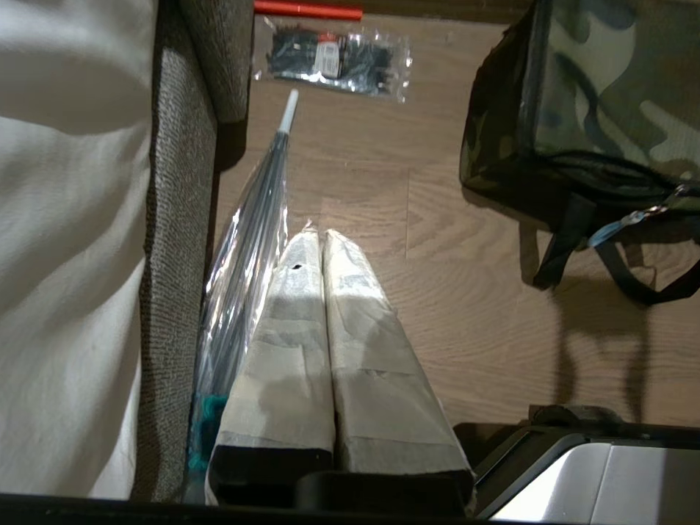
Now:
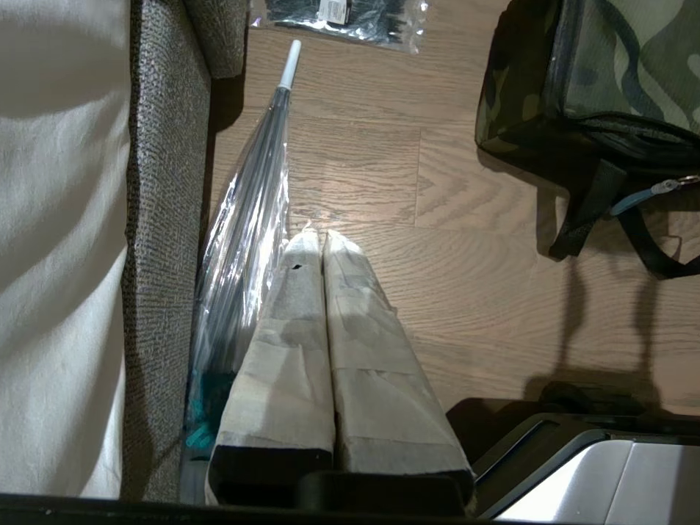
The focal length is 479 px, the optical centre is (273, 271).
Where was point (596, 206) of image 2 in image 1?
[571, 237]
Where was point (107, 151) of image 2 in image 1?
[133, 171]
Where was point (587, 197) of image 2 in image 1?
[562, 228]
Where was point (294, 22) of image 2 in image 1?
[291, 74]
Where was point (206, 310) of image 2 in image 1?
[210, 336]
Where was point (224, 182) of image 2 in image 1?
[227, 217]
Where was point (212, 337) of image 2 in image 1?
[215, 361]
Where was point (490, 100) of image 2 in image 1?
[471, 143]
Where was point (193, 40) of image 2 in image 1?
[203, 86]
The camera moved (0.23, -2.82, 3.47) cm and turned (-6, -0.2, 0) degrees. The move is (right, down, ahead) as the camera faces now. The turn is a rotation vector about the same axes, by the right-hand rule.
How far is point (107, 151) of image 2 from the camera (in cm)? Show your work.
In image 1: (133, 171)
Lens distortion: small
With the camera's turn undone = (133, 171) rotated by (6, 0.2, 0) degrees = (131, 117)
Parallax in y = 117 - 151 = -34 px
Pixels from centre = 117 - 271 = -154 px
Depth = (focal length * move down - pixels from centre * move ahead) / parallax = (479 * (-2.82) - (-154) * 3.47) / (-34) = (-1350.78 - (-534.38)) / (-34) = -816.4 / (-34) = 24.0 cm
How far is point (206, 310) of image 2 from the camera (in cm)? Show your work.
In image 1: (210, 336)
Lens distortion: small
With the camera's turn undone = (210, 336) rotated by (6, 0.2, 0) degrees = (212, 285)
Parallax in y = 285 - 310 = -25 px
Pixels from centre = 285 - 271 = 14 px
Depth = (focal length * move down - pixels from centre * move ahead) / parallax = (479 * (-2.82) - 14 * 3.47) / (-25) = (-1350.78 - 48.58) / (-25) = -1399.36 / (-25) = 56.0 cm
